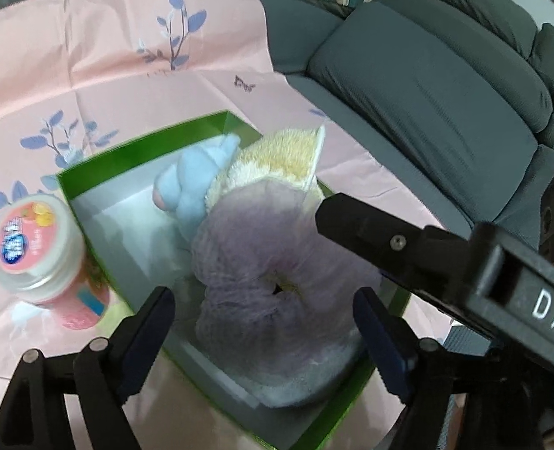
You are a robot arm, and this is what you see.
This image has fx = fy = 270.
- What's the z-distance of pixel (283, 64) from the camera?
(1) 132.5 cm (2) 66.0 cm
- 2
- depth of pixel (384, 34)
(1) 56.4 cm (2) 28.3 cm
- 1
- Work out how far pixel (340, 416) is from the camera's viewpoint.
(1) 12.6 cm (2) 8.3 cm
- 1
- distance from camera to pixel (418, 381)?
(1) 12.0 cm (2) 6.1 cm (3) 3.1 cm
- 2
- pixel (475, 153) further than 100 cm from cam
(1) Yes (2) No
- 2
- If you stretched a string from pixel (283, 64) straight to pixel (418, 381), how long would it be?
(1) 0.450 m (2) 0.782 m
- 2
